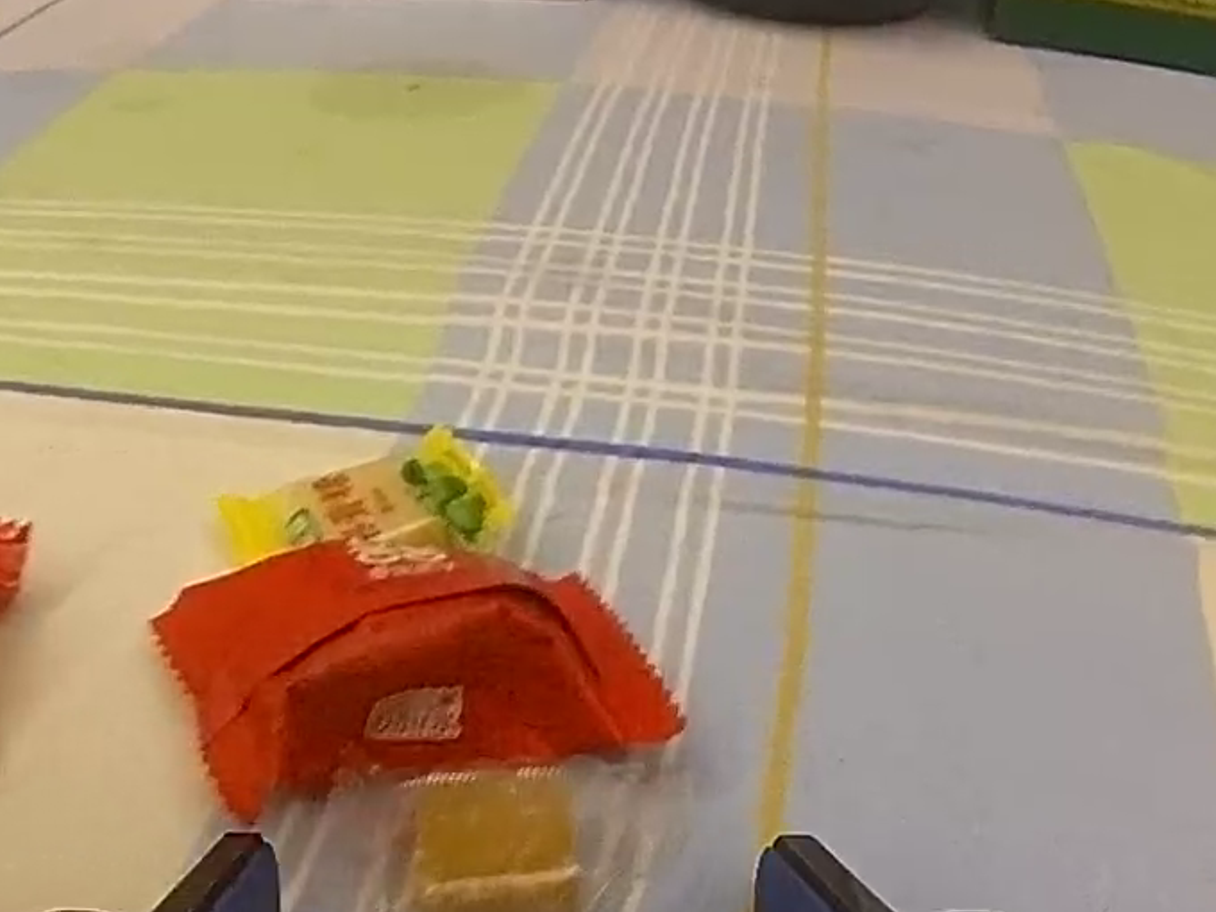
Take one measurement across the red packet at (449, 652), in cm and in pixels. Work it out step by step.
Actual size ≈ 6.4 cm
Edges: (185, 700), (622, 622)
Apparent size = sqrt((622 - 185)^2 + (700 - 622)^2) = 444 px
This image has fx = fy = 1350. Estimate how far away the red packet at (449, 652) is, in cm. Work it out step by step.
Depth = focal length * actual size / apparent size = 1350 * 6.4 / 444 = 19.5 cm
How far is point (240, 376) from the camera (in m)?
0.266
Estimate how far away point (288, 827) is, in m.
0.181
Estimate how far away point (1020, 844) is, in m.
0.173
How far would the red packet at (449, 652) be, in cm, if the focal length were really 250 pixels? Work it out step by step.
Depth = focal length * actual size / apparent size = 250 * 6.4 / 444 = 3.6 cm
